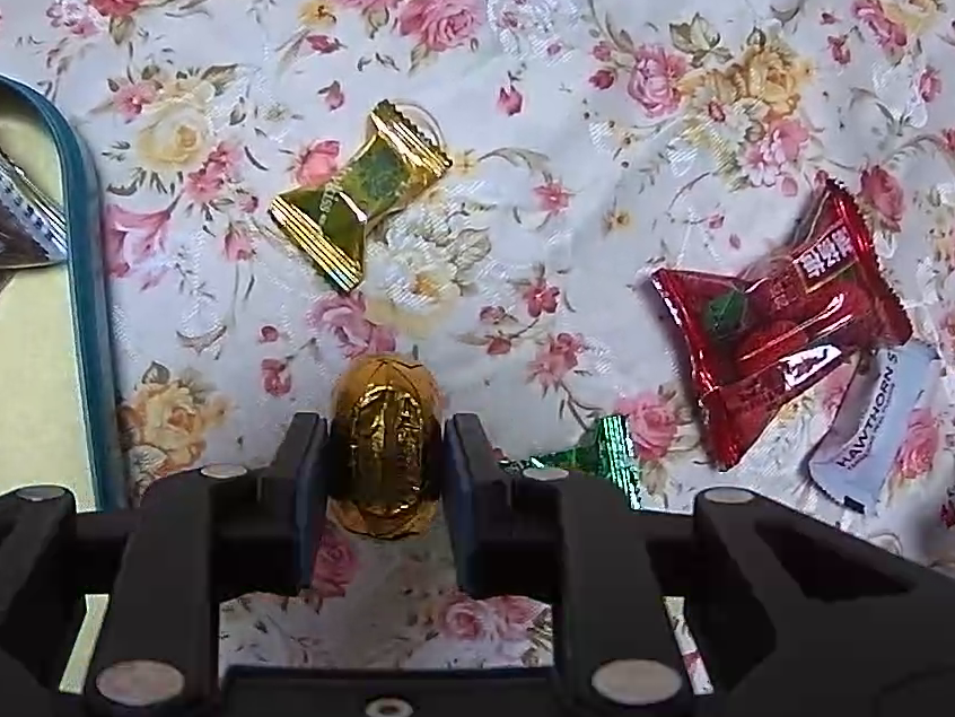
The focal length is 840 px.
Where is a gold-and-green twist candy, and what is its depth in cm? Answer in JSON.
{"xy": [362, 209], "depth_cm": 24.3}
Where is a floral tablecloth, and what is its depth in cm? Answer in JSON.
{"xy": [498, 45], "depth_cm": 27.3}
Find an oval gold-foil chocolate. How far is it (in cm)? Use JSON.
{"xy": [385, 446], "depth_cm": 14.2}
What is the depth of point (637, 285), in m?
0.262
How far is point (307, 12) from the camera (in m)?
0.271
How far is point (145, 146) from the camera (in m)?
0.260
